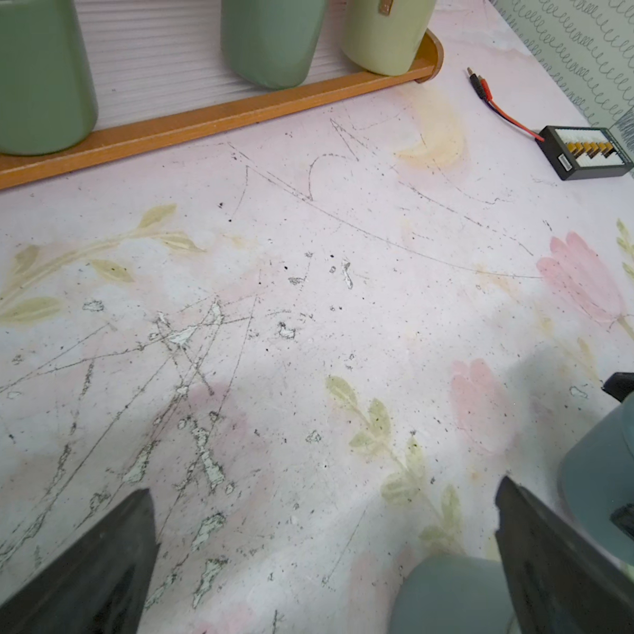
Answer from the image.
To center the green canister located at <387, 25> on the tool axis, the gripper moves 5.2 centimetres right and 15.5 centimetres up.
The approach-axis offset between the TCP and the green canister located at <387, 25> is 32.5 centimetres.
